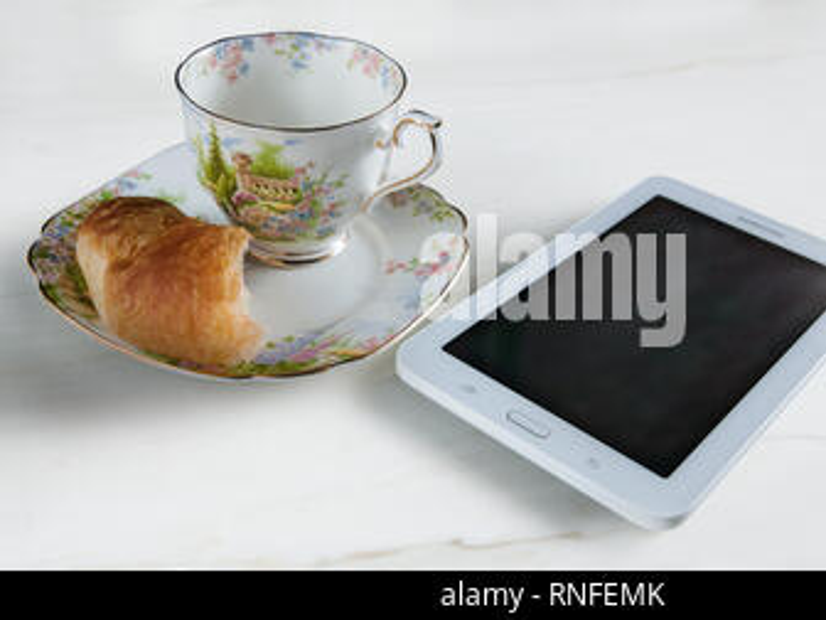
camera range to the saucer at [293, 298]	20 inches
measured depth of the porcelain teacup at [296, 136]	19 inches
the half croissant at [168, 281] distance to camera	18 inches
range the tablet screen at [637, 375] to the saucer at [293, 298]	6 inches
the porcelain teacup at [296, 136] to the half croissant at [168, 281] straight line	3 inches
